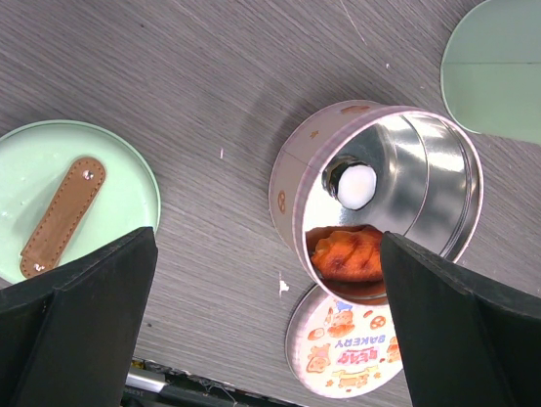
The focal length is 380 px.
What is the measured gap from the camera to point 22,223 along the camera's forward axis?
0.216 metres

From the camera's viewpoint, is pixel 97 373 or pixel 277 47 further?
pixel 277 47

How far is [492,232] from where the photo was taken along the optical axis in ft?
1.201

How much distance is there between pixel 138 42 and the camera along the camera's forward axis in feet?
0.742

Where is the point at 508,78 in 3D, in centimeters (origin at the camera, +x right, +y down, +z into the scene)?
(15.4, -8.1, 24.2)

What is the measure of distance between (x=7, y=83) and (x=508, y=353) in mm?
259

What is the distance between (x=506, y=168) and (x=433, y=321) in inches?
12.07

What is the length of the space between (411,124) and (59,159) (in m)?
0.220

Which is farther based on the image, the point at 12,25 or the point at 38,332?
the point at 12,25

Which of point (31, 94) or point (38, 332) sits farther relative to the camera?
point (31, 94)

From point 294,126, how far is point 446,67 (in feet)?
0.425

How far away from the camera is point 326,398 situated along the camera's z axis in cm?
37.0

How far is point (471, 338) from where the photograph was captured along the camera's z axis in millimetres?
83

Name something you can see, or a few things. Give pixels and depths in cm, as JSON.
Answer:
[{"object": "lunch box", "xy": [292, 182], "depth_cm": 23.9}, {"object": "round printed lid", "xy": [343, 345], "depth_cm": 33.4}]

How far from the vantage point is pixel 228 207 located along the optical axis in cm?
27.7

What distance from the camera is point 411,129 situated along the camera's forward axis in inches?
10.41

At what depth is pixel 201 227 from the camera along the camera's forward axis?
0.904 ft

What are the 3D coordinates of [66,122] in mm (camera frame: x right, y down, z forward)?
(-121, -48, 224)
